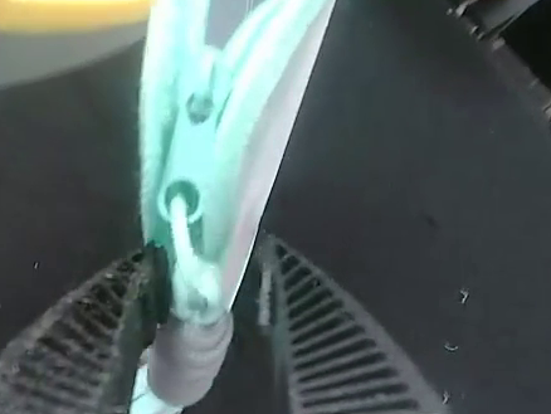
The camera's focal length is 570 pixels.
Say how much deeper point [476, 145] sits than point [458, 352].
[A] 2.6 inches
[B] 5.4 inches
A
Say how much deeper point [364, 76] sits than point [371, 408].
[A] 12.1 inches
[B] 6.5 inches
[C] 3.5 inches
A
Say how much deeper point [386, 290] sits than point [219, 174].
[A] 13.1 inches
[B] 8.5 inches
[C] 20.1 inches
B
What's the depth to point [448, 218]?
[A] 4.5 inches
[B] 26.6 inches
[C] 8.1 inches
[D] 14.7 inches
D
